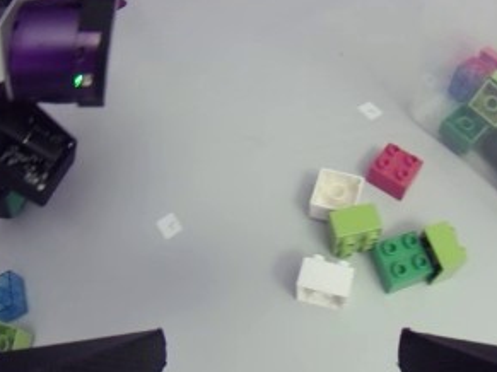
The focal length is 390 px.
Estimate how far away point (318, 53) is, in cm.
36.6
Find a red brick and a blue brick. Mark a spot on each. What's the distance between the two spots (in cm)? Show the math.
Red brick: at (397, 168), depth ≈ 27.8 cm
Blue brick: at (7, 294), depth ≈ 24.1 cm
Difference in the image plane ≈ 31.2 cm
Depth difference = 27.8 - 24.1 = 3.7 cm
Distance = √(difference in the image plane² + depth difference²) = √(31.2² + 3.7²) = 31.4 cm
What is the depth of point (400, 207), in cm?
28.6
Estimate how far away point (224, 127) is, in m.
0.33
